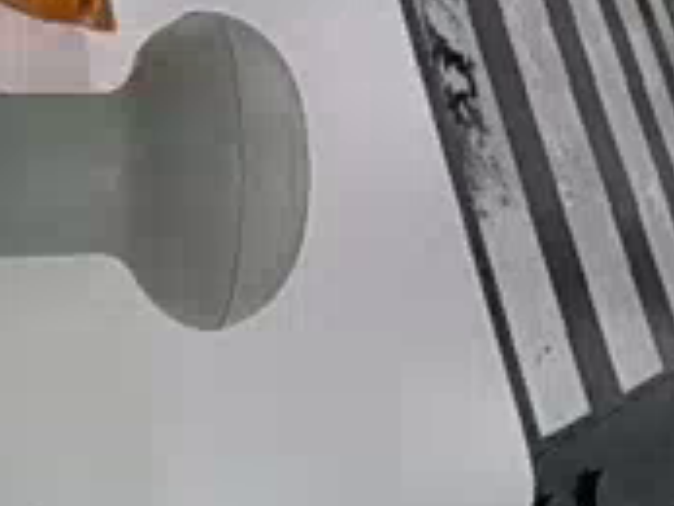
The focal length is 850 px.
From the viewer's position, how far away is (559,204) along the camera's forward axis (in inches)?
121.41

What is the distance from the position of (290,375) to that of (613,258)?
3169 millimetres

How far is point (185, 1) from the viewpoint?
40.4 centimetres

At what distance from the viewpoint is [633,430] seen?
301.8 centimetres

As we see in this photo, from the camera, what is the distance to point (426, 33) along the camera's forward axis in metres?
2.56

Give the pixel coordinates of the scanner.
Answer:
(216, 173)

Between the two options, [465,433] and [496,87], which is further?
[496,87]

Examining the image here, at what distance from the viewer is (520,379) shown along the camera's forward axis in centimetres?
241.6

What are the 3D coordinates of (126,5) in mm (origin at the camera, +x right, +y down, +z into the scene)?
(-96, -112, 368)

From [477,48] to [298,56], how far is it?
8.203 ft

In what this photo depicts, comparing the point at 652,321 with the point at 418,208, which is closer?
the point at 418,208

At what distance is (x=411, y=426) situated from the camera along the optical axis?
0.47 meters

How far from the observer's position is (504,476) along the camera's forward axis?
52.9 centimetres

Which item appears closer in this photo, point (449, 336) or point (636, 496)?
point (449, 336)

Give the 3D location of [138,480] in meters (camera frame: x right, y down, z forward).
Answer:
(-0.073, 0.083, 0.312)

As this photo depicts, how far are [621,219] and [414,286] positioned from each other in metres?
3.32

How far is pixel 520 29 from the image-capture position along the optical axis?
3.31 metres

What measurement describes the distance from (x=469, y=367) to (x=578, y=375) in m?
2.33
